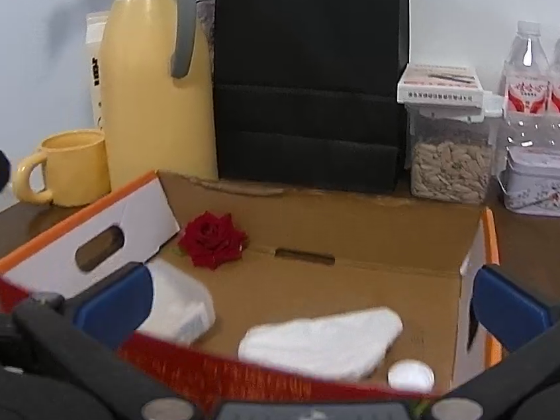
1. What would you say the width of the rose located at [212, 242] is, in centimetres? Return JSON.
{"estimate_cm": 5.2}
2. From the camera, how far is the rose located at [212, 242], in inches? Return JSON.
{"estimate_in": 17.4}
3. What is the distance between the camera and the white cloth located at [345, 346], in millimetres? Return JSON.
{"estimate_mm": 316}
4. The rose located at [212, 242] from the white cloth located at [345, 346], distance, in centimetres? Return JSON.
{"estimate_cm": 17.7}
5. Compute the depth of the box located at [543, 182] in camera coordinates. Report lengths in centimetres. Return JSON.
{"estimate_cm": 54.4}
